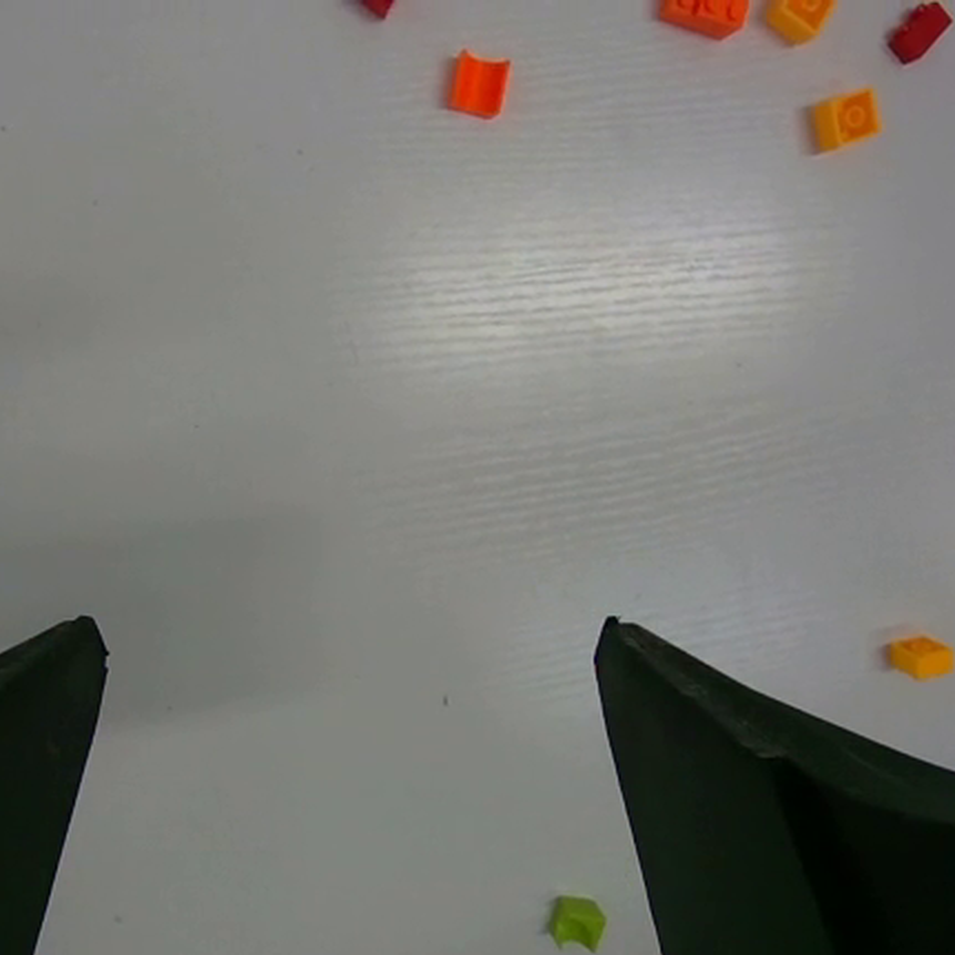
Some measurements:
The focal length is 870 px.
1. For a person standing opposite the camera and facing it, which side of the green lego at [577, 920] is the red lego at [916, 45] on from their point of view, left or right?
Left.
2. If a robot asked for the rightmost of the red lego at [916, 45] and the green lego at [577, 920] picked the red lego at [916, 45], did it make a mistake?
No.
